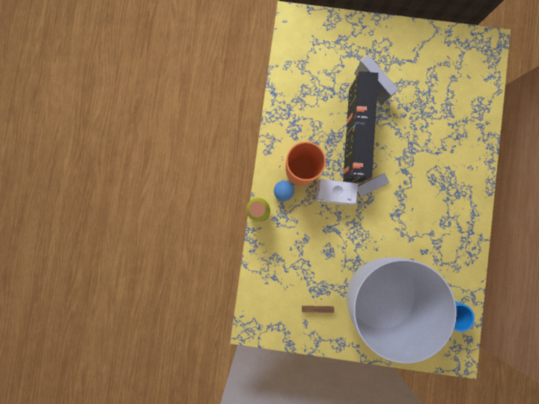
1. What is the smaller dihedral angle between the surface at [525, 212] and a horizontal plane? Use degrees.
90
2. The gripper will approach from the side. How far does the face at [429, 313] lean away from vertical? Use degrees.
9
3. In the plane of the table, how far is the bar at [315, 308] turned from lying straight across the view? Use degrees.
1
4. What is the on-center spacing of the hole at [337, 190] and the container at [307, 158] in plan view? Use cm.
8.4
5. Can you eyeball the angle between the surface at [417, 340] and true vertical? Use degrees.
6
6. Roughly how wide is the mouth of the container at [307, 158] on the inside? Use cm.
6.5
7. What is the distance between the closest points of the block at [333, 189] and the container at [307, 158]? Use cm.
0.8
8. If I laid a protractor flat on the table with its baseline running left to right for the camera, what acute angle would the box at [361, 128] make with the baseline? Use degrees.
85
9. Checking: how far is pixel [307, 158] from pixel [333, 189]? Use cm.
9.0
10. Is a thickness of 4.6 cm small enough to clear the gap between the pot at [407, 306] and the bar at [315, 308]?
No.
